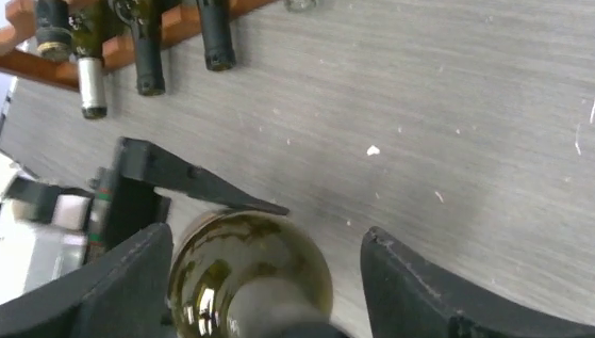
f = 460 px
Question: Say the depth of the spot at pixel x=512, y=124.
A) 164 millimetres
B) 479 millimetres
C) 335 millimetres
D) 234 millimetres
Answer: C

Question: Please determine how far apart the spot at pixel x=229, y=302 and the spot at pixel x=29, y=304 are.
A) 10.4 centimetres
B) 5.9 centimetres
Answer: A

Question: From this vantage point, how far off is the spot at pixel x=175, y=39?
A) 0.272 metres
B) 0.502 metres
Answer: B

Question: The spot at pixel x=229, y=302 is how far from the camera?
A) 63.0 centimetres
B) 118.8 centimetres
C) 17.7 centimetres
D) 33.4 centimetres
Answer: C

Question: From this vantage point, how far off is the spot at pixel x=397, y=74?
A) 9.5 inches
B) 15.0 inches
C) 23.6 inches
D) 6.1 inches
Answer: B

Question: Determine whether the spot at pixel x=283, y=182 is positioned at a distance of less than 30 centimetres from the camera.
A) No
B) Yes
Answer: A

